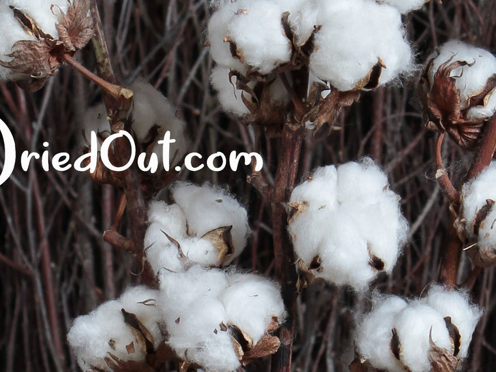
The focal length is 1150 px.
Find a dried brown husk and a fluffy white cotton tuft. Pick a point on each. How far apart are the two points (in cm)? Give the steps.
Dried brown husk: at (453, 106), depth ≈ 62.1 cm
Fluffy white cotton tuft: at (348, 224), depth ≈ 57.4 cm
Offset across the image ≈ 8.5 cm
Depth offset = 62.1 − 57.4 = 4.7 cm
Total distance = √(offset across the image² + depth offset²) = √(8.5² + 4.7²) = 9.7 cm
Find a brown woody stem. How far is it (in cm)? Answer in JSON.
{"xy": [491, 137], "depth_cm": 62.8}
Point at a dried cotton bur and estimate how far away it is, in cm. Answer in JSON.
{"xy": [31, 19], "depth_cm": 57.2}
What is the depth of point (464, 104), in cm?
62.2
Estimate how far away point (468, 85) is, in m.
0.620
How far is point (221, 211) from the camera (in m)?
0.640
